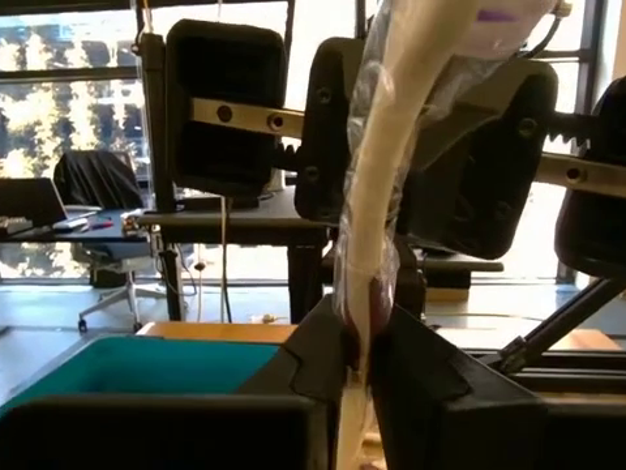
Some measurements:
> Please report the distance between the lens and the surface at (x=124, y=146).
Approximately 3.09 m.
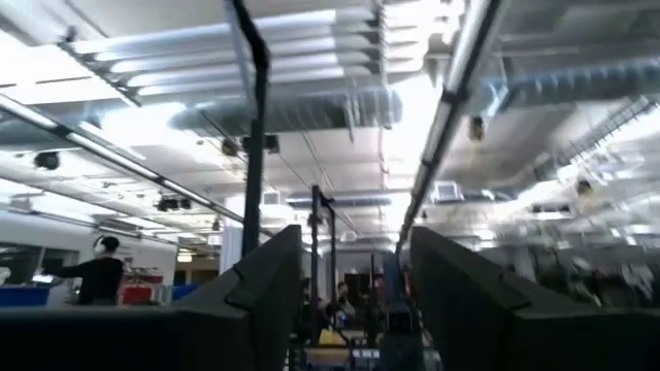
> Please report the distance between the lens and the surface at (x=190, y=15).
Approximately 1.78 m.
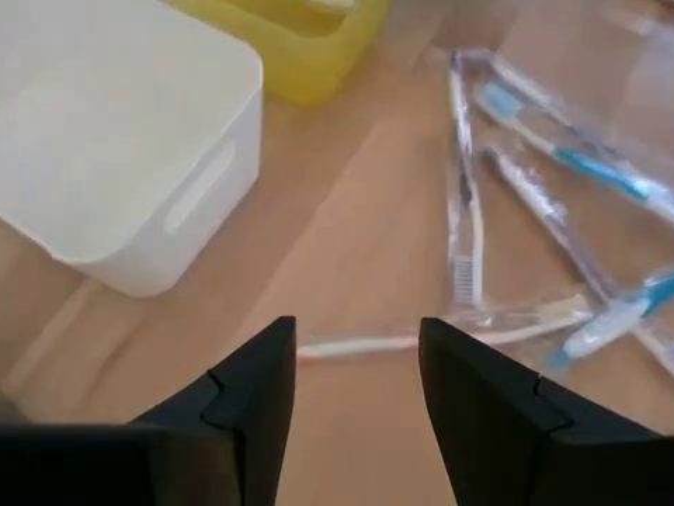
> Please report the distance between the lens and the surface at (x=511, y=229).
Approximately 0.29 m.
